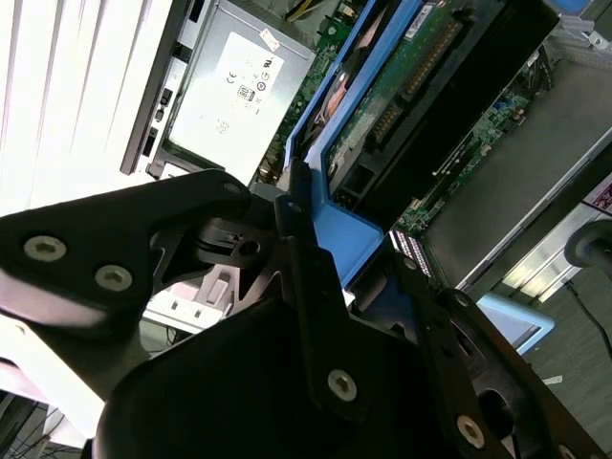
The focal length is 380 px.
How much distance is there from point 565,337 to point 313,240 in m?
2.272

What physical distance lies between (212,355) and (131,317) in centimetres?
1.6

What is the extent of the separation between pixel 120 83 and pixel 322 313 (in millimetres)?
460

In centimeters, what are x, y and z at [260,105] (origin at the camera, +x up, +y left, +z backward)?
(9.6, 3.5, -29.7)

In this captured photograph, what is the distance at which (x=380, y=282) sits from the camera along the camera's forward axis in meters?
0.126

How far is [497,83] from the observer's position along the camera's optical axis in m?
0.107

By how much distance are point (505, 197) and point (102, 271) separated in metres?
0.402

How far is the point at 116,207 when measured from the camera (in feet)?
0.268

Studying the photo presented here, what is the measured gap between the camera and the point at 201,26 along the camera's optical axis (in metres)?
0.259

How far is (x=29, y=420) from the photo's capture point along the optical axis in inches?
75.66

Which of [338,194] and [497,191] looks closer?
[338,194]

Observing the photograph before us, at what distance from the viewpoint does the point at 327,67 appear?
413 mm

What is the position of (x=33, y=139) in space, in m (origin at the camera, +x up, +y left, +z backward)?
(0.111, 0.342, -0.473)

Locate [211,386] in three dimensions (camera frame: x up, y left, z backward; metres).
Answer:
(-0.026, 0.015, -0.062)

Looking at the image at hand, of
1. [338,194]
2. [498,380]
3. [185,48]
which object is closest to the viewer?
[498,380]

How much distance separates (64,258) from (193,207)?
0.106 ft

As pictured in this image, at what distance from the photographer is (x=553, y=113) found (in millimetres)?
385

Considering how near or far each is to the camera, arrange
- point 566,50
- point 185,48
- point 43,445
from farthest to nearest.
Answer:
1. point 43,445
2. point 566,50
3. point 185,48

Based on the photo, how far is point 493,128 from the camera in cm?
44.9

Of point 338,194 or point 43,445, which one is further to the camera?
point 43,445

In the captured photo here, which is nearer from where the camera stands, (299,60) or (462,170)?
(299,60)

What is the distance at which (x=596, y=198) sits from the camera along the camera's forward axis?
19.75 inches

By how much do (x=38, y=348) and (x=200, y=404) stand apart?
0.030 meters
